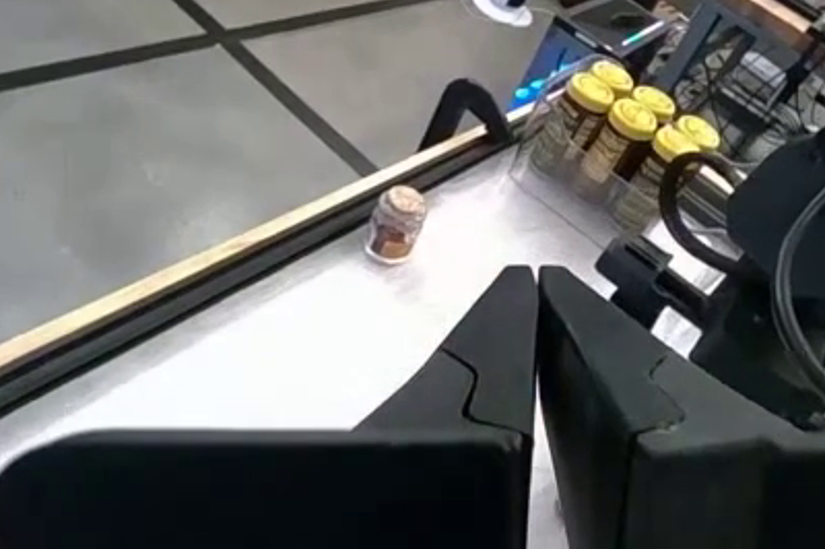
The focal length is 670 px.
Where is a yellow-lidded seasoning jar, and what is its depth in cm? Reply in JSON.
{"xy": [619, 149], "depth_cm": 66.9}
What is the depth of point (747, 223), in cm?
29.0
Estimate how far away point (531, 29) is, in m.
3.126
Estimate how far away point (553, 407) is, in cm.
8.7
